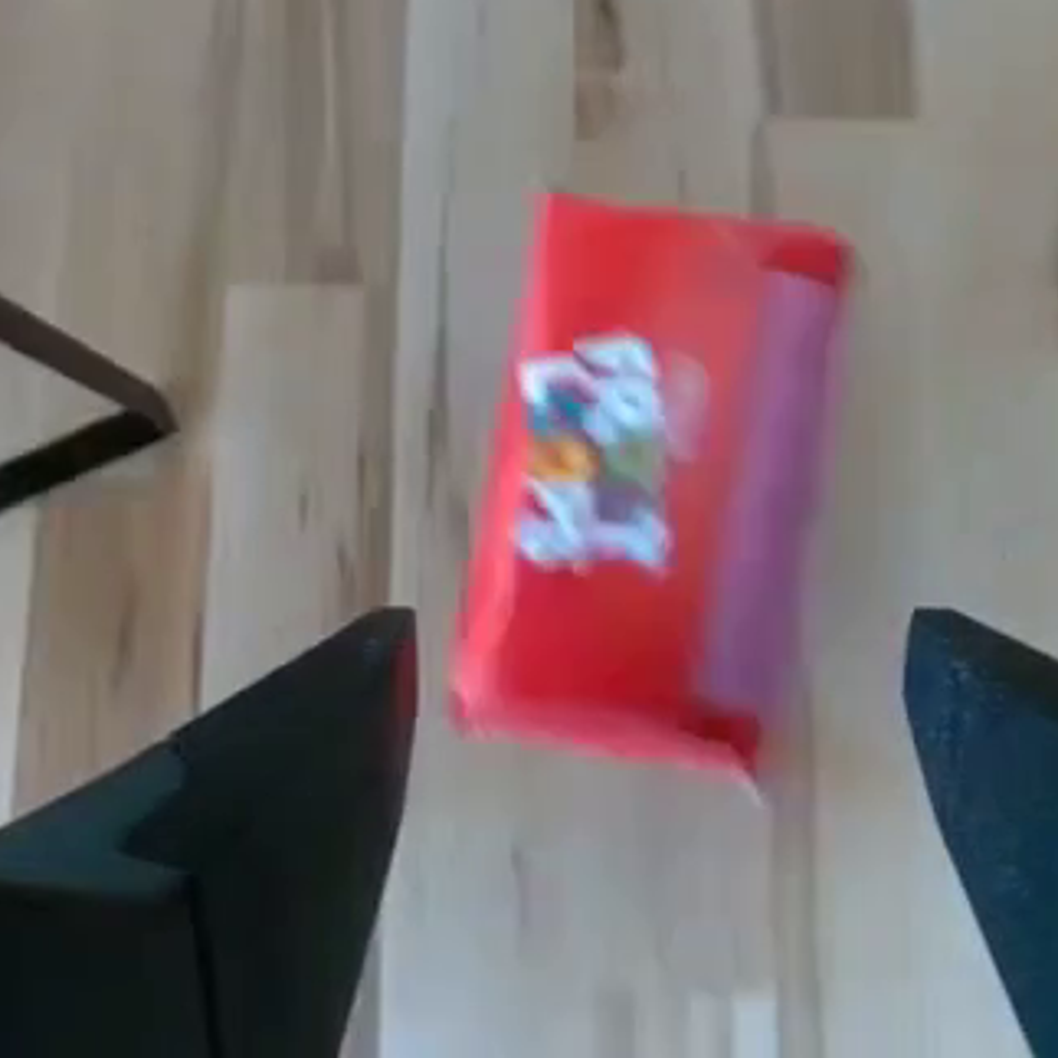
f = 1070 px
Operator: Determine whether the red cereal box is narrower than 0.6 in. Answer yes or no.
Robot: No
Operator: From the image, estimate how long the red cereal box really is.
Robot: 2.7 in
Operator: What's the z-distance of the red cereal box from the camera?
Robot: 4.9 in
